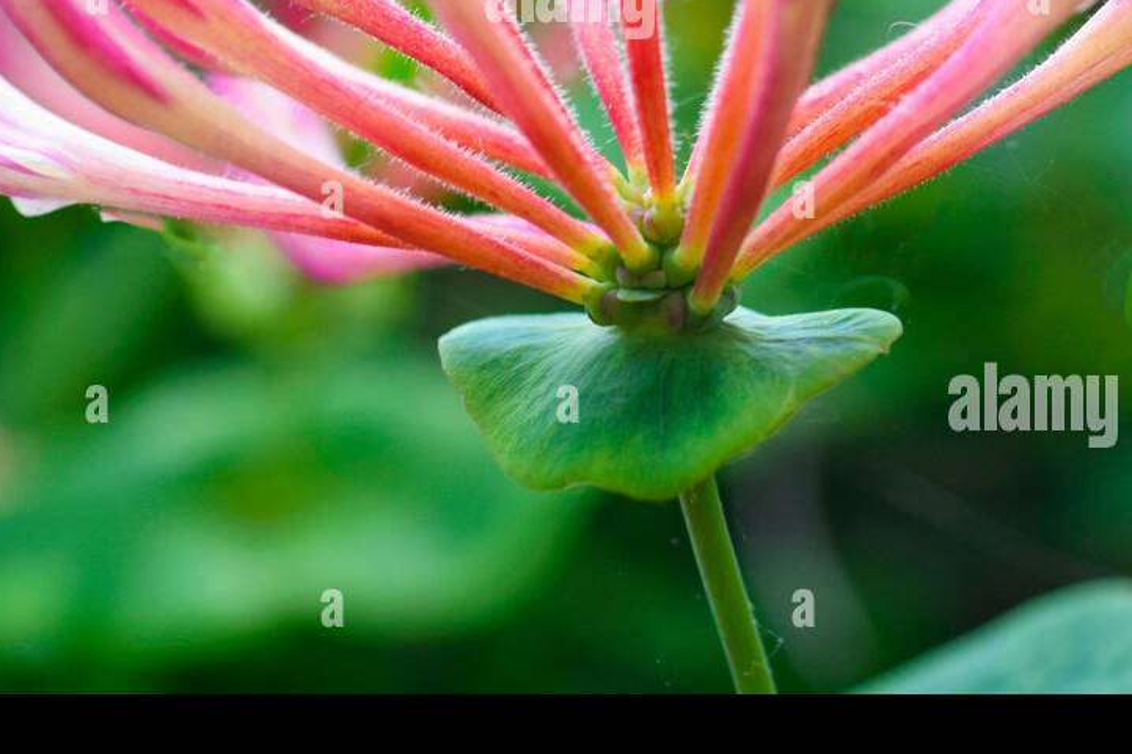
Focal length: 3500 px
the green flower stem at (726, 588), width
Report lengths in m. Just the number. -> 0.002
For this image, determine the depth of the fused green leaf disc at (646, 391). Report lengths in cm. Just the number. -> 17.3
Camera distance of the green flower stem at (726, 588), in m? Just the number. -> 0.174
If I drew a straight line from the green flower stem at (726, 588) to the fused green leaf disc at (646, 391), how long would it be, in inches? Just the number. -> 0.4
